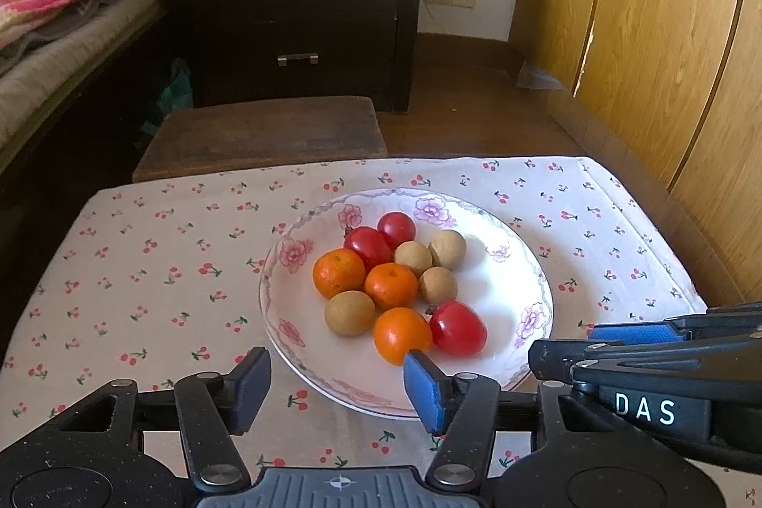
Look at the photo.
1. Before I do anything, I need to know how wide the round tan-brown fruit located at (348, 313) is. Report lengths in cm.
Probably around 3.0 cm.
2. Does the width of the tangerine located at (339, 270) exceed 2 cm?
Yes.
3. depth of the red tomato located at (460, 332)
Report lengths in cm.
That's 21.9 cm.
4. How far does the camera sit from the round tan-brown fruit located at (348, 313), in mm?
231 mm from the camera.
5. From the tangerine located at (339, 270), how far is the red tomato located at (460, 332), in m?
About 0.083 m, straight-line.
